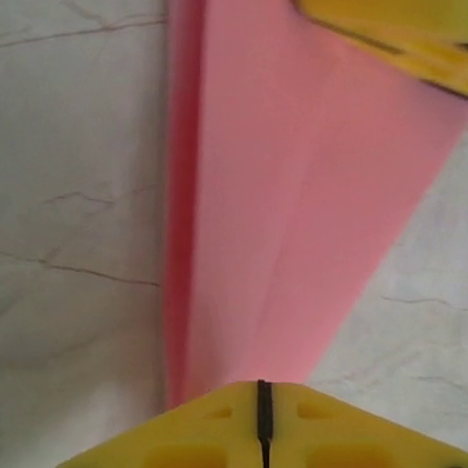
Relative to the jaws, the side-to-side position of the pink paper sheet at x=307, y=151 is 0.9 cm right.
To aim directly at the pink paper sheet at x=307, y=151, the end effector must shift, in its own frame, up.
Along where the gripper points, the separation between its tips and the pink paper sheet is 4.4 cm.
